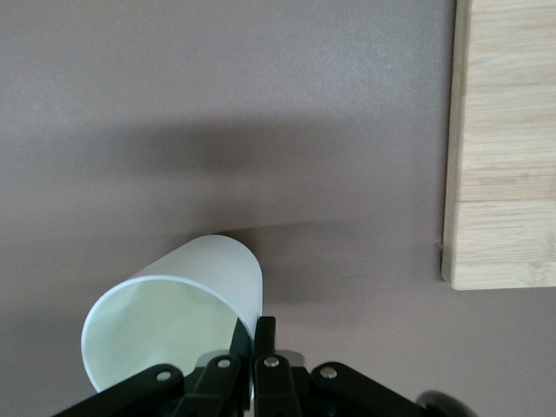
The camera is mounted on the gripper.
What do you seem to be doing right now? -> I seem to be gripping, or about to grip, a white cup by its rim.
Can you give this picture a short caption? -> Robot gripper at a white cup
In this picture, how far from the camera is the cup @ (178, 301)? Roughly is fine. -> 21 cm
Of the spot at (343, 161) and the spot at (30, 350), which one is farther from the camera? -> the spot at (30, 350)
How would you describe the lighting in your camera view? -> The lighting is dim and soft, with blurry shadows falling across the grey surface.
